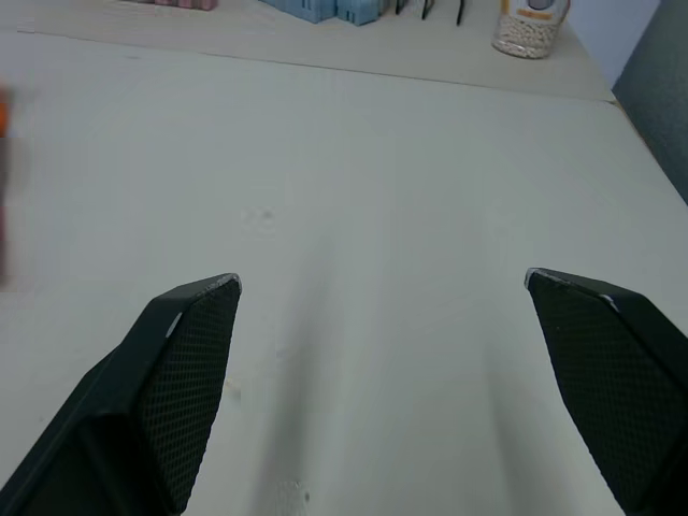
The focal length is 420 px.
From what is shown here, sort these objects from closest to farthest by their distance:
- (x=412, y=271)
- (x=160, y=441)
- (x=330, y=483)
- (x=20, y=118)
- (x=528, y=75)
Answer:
(x=160, y=441) → (x=330, y=483) → (x=412, y=271) → (x=20, y=118) → (x=528, y=75)

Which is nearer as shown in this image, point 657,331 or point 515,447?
point 657,331

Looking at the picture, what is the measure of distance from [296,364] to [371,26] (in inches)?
15.06

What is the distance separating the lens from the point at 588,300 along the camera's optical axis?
3.03 inches

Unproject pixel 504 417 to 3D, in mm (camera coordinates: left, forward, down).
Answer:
(-56, 147, 57)

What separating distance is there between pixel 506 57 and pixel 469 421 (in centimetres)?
36.6

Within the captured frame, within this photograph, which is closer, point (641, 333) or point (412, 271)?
point (641, 333)

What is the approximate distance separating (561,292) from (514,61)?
1.219ft

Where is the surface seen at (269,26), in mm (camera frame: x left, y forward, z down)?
(73, 407, -222)

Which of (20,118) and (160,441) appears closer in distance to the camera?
(160,441)

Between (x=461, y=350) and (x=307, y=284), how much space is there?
70 mm

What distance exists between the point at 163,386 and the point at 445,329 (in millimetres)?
131

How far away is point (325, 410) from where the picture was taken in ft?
0.490

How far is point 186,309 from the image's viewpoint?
0.237 ft

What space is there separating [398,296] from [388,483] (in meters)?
0.076

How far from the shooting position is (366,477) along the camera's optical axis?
0.442ft

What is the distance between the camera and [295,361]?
6.36 inches

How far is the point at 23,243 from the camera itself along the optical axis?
0.635 feet

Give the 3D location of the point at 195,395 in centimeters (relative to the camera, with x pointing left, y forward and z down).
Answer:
(2.6, 7.3, 2.4)

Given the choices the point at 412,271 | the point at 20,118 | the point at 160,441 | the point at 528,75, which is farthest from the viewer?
the point at 528,75

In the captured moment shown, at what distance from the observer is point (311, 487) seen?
13.2 cm

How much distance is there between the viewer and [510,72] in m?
0.371

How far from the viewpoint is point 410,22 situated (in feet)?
1.440
